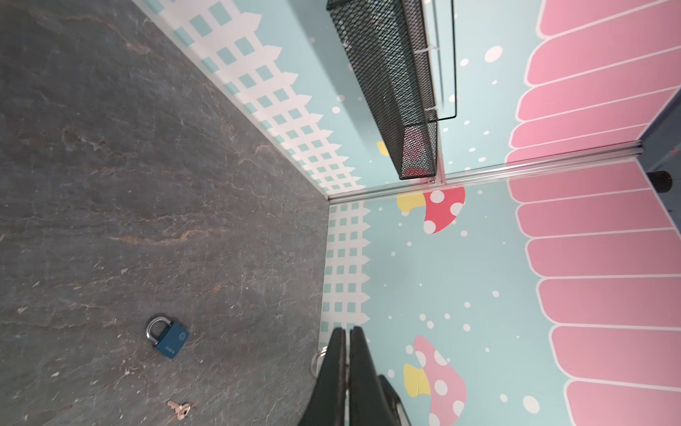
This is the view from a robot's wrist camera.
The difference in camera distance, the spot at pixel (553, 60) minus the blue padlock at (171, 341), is 0.127 m.
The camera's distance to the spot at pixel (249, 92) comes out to 0.579 m.
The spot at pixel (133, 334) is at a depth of 0.330 m.
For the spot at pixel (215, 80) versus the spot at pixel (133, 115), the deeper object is the spot at pixel (215, 80).
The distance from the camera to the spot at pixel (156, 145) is 0.388 m.
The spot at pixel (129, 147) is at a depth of 0.353 m.
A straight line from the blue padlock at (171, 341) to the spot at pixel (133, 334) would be 0.049 m long.
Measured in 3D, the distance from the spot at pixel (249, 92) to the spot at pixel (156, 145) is 0.263 m.
